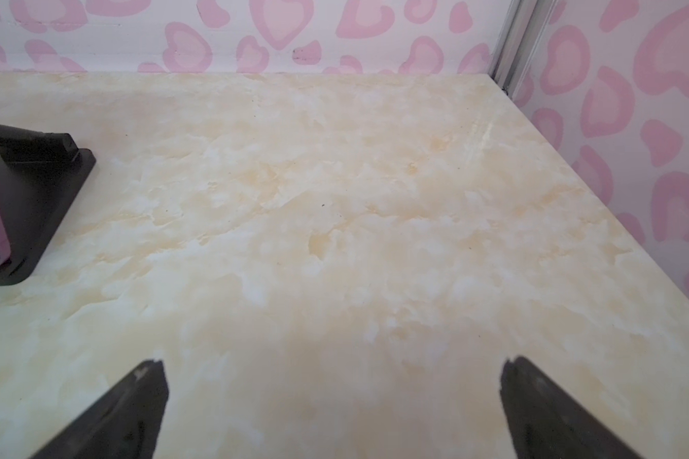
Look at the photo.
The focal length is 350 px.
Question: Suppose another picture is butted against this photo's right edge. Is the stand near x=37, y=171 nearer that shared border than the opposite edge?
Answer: No

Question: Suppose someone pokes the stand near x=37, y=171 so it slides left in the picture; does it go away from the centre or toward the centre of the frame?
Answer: Away from the centre

